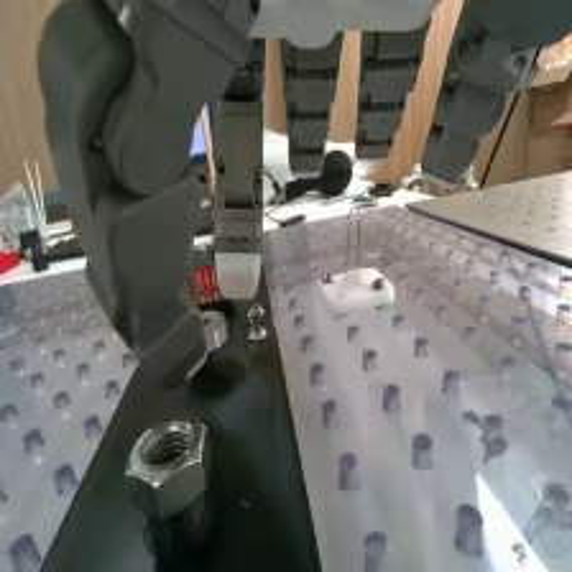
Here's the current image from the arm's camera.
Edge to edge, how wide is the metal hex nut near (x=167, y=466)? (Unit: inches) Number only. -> 0.7
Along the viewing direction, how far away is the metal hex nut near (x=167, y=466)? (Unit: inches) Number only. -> 3.2
